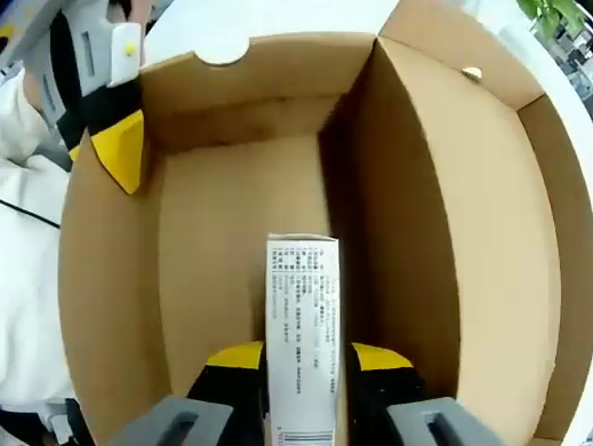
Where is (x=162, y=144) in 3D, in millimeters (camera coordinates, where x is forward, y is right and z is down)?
(155, -101, -60)

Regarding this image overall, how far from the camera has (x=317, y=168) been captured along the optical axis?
0.537 feet

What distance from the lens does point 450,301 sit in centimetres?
6.3

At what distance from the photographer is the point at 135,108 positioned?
9.6 centimetres

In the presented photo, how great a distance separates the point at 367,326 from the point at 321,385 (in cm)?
7.1

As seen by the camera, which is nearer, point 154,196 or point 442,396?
point 442,396

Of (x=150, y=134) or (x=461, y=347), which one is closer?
(x=461, y=347)

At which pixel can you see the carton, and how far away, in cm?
(302, 347), 7.9 cm

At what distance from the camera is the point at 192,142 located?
0.160 m

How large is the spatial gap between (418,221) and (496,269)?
0.125ft

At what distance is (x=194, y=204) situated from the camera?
16.0 cm

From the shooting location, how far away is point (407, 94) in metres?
0.078

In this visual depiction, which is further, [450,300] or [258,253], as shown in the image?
[258,253]

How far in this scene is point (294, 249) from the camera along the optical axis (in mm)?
90

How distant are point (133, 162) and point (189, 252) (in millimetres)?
70

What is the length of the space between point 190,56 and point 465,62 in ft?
0.500

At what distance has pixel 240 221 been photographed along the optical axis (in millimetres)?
156

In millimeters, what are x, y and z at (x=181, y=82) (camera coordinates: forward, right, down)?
(103, -62, -76)
